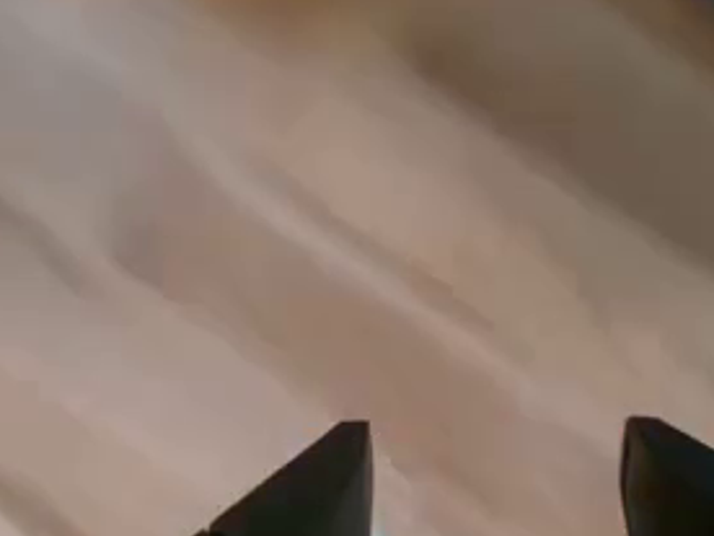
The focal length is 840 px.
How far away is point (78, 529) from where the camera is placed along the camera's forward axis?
26.1 cm

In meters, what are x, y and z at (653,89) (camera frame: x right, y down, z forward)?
(0.080, -0.048, 0.224)

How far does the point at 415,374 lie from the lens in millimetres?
240

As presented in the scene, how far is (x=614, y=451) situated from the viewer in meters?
0.23

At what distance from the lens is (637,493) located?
0.09 meters

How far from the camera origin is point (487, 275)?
23.5 centimetres

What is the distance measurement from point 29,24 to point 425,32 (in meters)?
0.11

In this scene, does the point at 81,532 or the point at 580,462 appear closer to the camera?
the point at 580,462

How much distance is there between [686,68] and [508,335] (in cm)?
8.7

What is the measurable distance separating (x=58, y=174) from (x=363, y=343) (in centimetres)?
10.2

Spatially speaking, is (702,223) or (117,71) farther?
(117,71)

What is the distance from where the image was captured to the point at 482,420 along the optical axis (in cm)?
23.7

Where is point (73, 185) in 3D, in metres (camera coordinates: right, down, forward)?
(-0.082, -0.024, 0.254)

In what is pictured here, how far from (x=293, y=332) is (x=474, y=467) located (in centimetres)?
6.5

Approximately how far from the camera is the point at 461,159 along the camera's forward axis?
0.767 ft

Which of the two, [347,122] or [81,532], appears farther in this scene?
[81,532]

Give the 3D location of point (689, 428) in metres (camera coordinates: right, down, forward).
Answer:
(0.094, 0.045, 0.228)

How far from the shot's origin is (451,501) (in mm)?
240

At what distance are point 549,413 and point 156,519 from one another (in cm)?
12.2

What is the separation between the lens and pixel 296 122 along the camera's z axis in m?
0.24

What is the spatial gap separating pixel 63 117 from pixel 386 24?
0.10 meters
